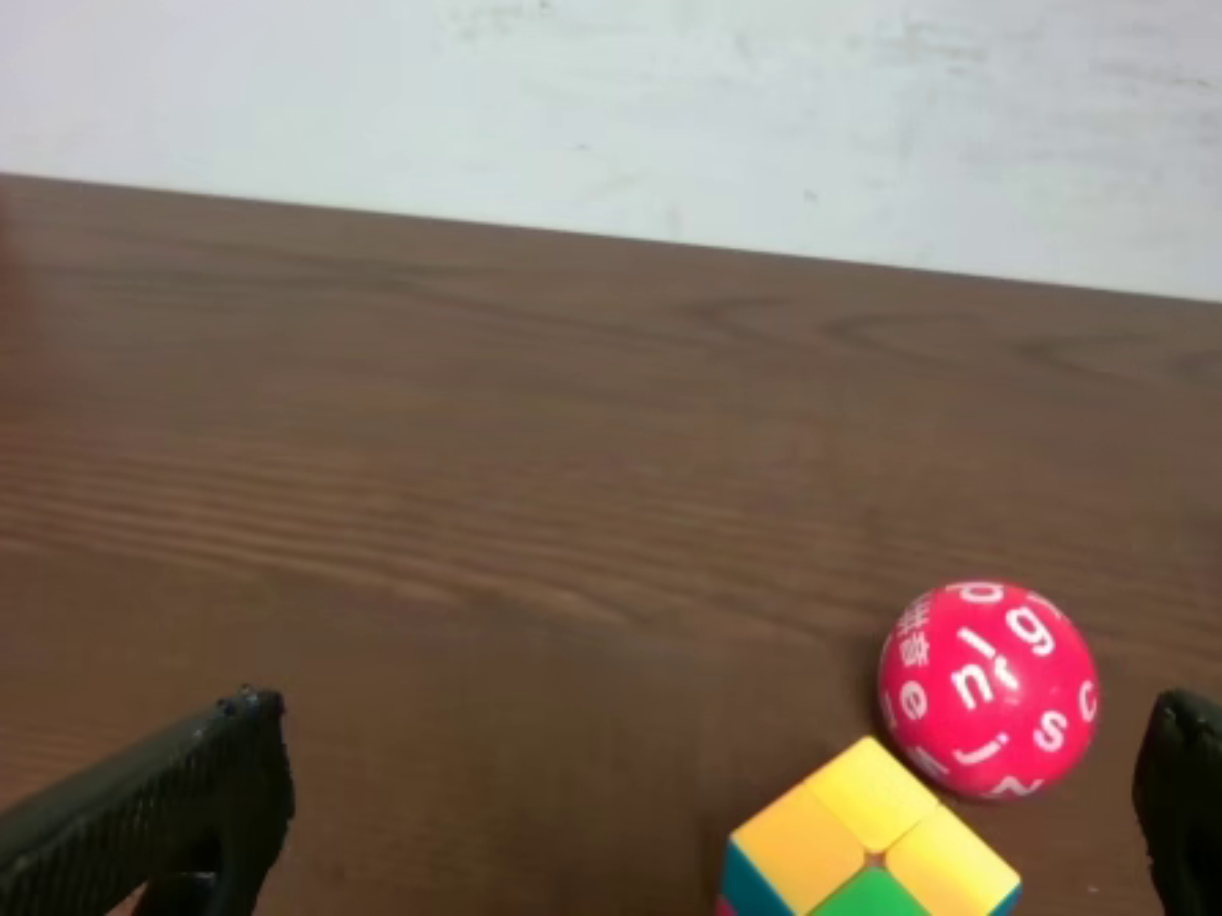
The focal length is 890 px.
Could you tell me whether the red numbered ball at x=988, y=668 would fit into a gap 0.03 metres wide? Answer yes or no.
no
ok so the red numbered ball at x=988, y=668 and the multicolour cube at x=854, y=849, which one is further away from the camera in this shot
It would be the red numbered ball.
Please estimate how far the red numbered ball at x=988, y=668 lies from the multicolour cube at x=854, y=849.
Looks like 0.067 metres.
